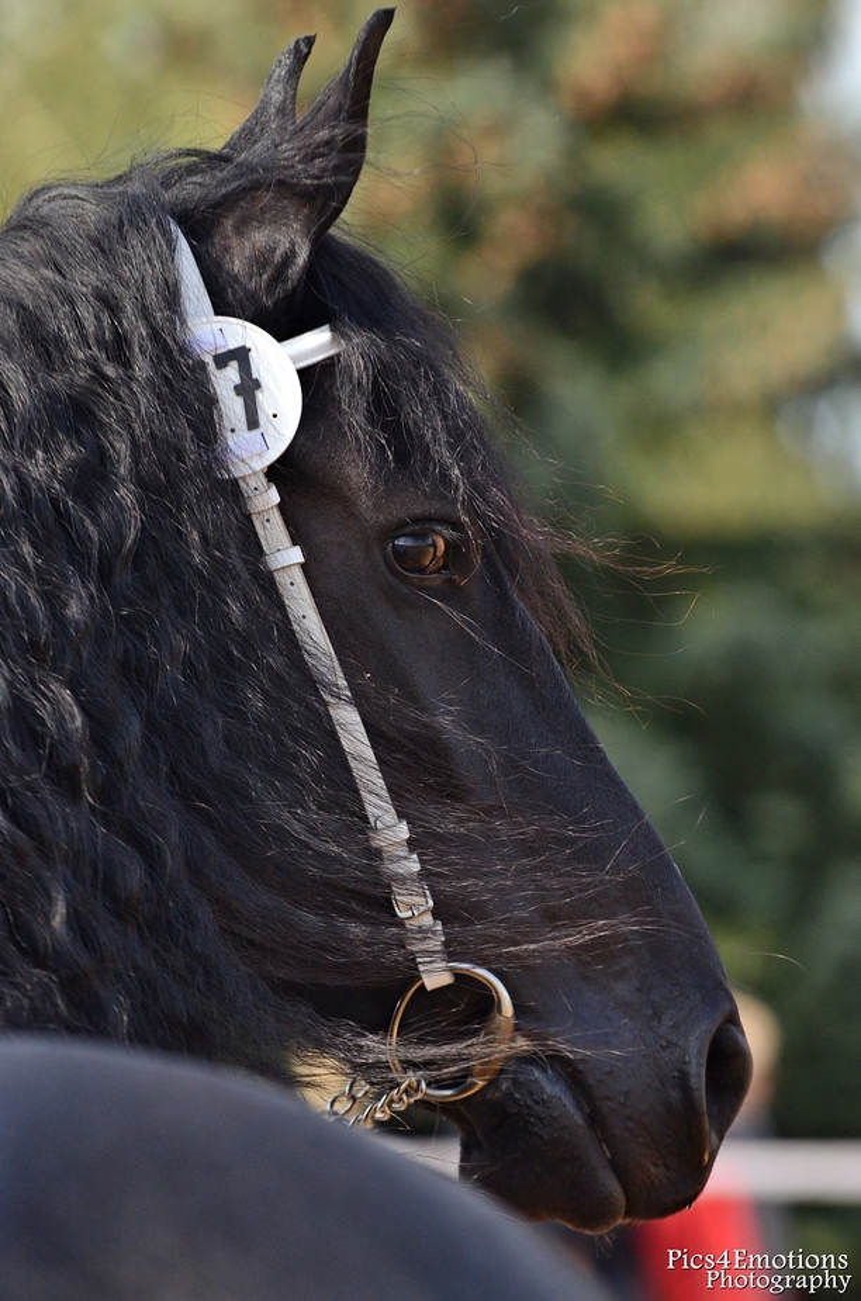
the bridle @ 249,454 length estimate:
0.5 meters
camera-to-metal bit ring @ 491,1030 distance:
1.2 meters
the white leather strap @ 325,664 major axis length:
0.5 meters
